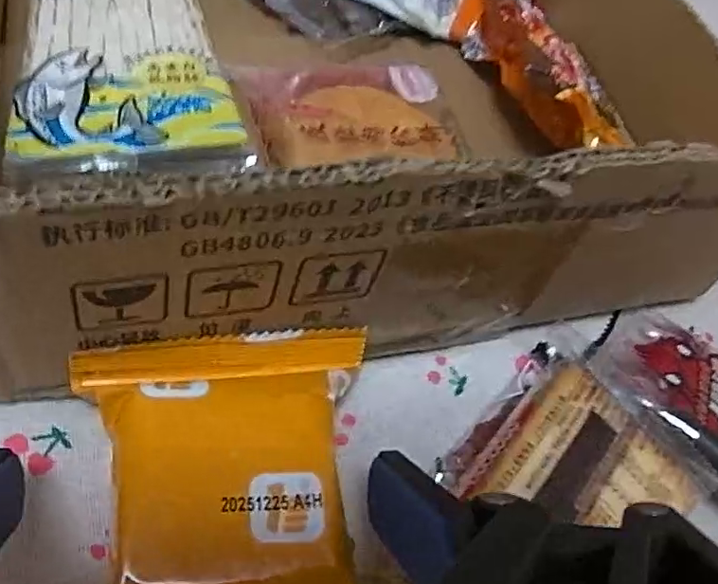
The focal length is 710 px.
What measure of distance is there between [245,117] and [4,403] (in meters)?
0.10

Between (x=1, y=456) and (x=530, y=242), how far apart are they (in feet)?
0.42

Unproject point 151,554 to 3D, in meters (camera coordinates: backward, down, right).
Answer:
(-0.132, 0.054, -0.040)

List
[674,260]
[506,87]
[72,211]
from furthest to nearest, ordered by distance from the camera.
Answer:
[506,87]
[674,260]
[72,211]

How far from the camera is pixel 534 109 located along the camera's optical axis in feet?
0.76

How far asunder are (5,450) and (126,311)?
3.9 cm

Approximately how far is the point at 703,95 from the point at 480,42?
0.09m

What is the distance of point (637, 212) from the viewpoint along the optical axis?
0.17m

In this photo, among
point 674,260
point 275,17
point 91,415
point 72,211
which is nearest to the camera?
point 72,211

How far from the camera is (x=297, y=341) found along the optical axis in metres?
0.17

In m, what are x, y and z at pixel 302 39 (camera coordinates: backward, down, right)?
(-0.257, -0.096, -0.019)

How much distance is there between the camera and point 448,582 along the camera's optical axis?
8.0 cm

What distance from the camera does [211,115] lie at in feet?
0.63

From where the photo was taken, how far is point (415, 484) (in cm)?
12.8

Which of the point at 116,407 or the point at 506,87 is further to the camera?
the point at 506,87

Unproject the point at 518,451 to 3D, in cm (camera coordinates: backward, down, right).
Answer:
(-17.0, 3.9, 4.1)

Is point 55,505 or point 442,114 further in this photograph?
point 442,114

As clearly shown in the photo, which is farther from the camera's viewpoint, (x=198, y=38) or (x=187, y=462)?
(x=198, y=38)

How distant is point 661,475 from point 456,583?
122 mm

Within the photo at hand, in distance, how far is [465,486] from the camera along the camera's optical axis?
0.548ft

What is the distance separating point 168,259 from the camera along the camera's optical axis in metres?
0.13

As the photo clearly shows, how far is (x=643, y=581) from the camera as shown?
80 millimetres

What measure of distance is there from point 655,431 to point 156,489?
0.446 ft
